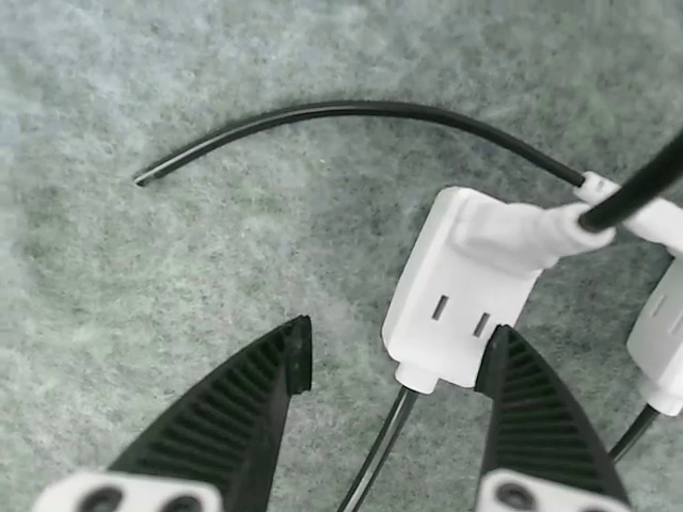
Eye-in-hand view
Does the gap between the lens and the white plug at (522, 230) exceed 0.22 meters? no
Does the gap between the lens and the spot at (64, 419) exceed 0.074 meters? yes
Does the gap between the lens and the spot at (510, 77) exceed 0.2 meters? no
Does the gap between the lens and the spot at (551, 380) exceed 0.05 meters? yes
